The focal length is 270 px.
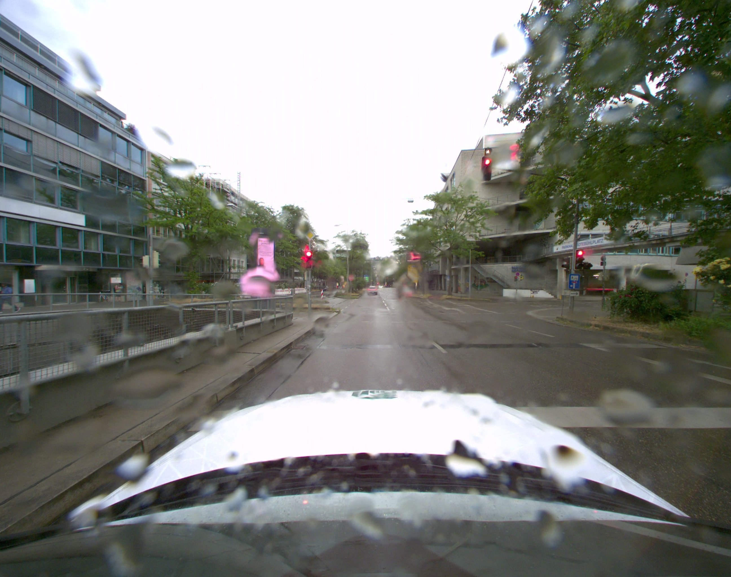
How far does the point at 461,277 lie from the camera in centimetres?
4590

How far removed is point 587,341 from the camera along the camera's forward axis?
304 inches

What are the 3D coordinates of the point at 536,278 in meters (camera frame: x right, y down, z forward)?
(22.56, -1.12, 37.19)

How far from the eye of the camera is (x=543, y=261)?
118ft

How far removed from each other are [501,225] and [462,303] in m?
20.8

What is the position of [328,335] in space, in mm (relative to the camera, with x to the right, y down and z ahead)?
(-1351, 1557, 8889)

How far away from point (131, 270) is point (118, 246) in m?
2.82

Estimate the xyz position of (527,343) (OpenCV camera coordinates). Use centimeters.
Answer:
(422, 150, 735)

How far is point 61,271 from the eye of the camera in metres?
20.9

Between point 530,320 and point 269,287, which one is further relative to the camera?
point 269,287

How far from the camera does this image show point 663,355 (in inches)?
237

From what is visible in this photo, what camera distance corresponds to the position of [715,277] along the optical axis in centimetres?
704

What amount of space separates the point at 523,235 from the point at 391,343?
128ft

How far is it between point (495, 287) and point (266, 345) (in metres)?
40.6

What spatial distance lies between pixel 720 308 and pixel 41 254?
34.7 metres

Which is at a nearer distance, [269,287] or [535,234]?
[269,287]

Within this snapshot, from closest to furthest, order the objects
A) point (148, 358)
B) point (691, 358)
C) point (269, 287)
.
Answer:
point (148, 358), point (691, 358), point (269, 287)

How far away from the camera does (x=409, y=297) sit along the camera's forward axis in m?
37.9

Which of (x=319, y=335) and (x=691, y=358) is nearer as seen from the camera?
(x=691, y=358)

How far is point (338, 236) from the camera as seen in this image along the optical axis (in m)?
47.6

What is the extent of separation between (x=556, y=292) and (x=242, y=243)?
40.2m

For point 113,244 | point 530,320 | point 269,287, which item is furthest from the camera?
point 113,244

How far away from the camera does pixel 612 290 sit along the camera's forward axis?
10.9 meters
